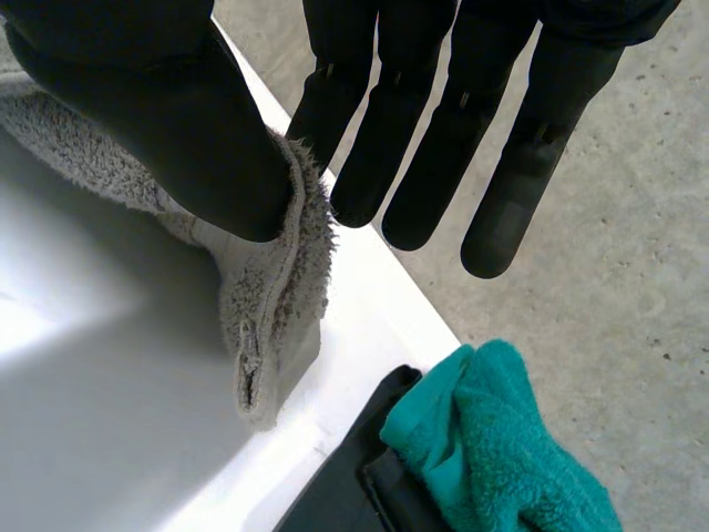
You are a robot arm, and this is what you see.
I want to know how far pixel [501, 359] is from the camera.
344 millimetres.
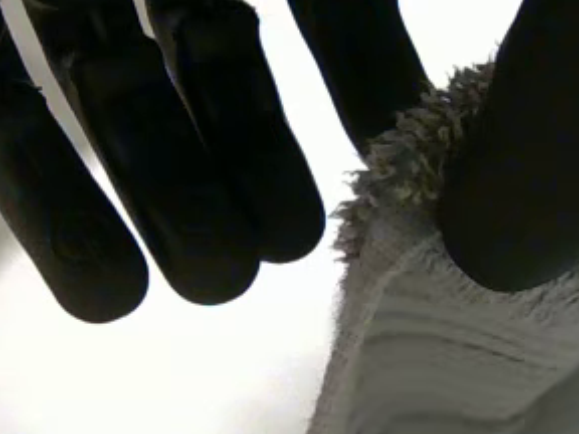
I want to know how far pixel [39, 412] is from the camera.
364 millimetres.
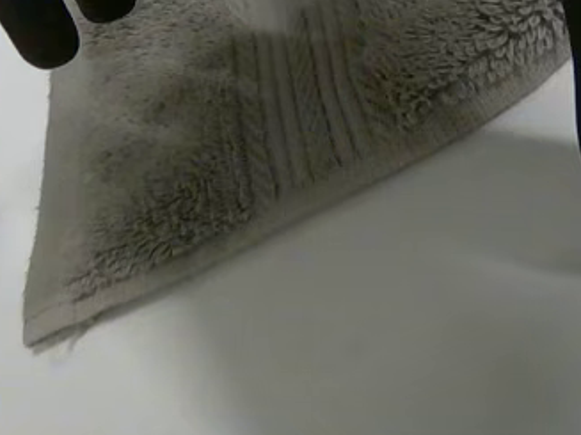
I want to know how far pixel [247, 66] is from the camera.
185 millimetres.
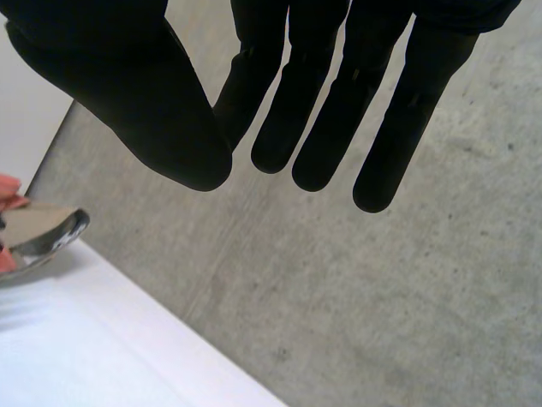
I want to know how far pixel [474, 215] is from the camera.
571 millimetres.
